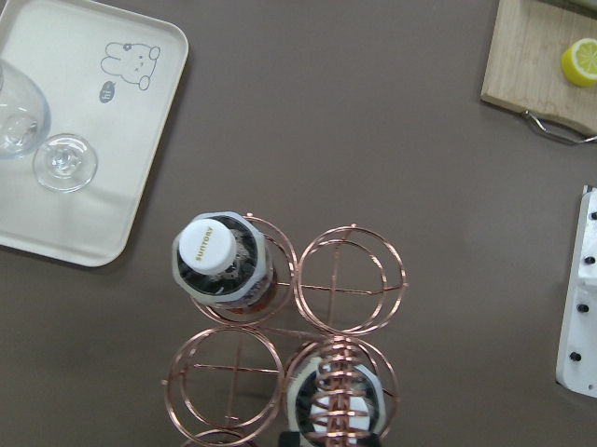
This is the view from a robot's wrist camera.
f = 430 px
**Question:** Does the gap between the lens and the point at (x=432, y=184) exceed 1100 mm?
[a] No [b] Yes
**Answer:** a

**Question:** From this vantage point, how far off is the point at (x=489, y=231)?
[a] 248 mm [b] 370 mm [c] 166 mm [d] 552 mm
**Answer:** d

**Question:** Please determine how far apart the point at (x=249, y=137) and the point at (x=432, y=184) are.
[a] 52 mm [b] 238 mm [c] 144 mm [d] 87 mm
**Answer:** b

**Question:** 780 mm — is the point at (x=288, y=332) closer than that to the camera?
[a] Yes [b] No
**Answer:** a

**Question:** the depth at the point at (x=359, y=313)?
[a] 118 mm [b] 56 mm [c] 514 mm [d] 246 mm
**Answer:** c

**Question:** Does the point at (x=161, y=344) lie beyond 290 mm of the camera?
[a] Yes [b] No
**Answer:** a

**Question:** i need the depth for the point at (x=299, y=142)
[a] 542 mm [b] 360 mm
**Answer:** a

